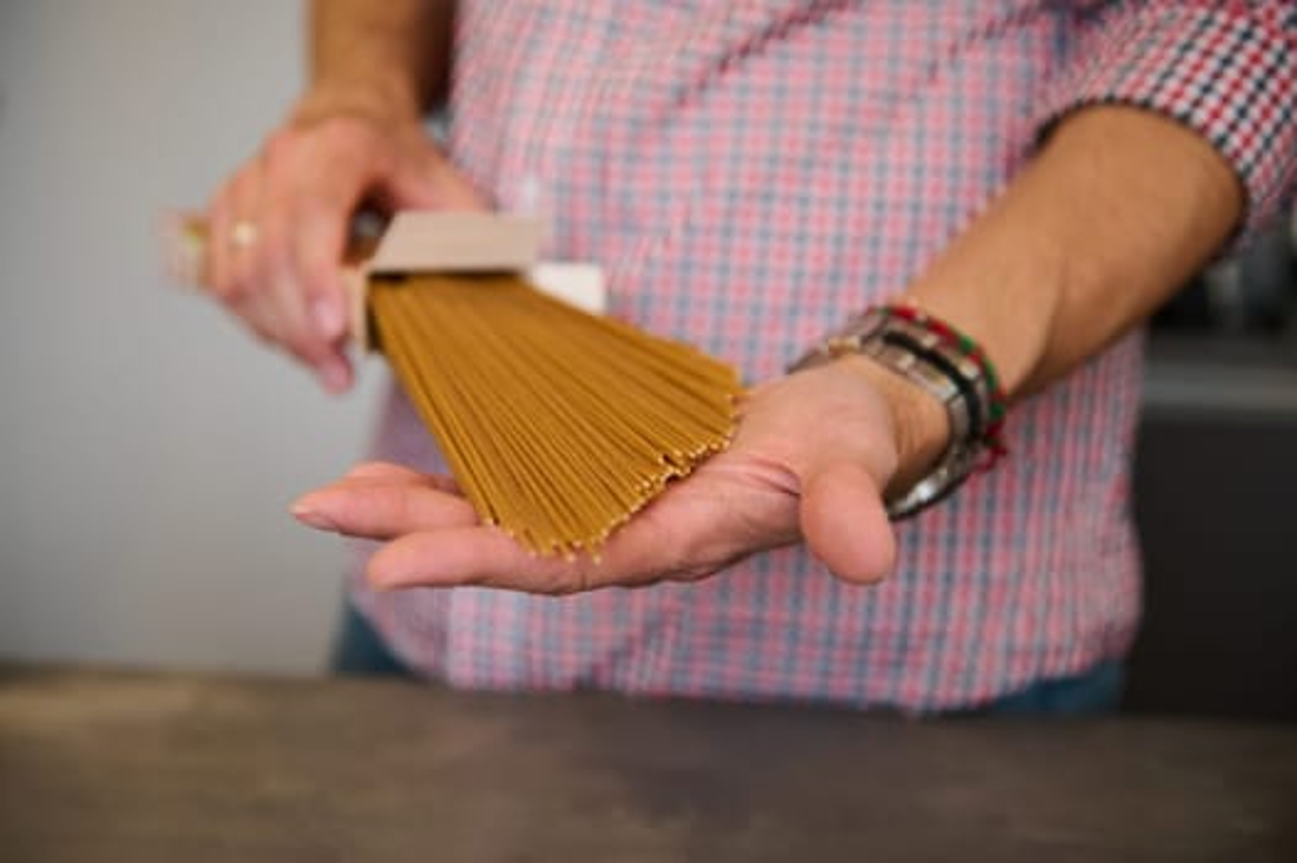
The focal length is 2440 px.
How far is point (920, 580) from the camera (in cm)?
92.7
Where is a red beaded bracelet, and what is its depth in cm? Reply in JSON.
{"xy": [975, 356], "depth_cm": 78.7}
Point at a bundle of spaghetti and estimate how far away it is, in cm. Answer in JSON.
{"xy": [551, 405], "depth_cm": 74.4}
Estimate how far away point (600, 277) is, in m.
0.915
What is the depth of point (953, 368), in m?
0.778
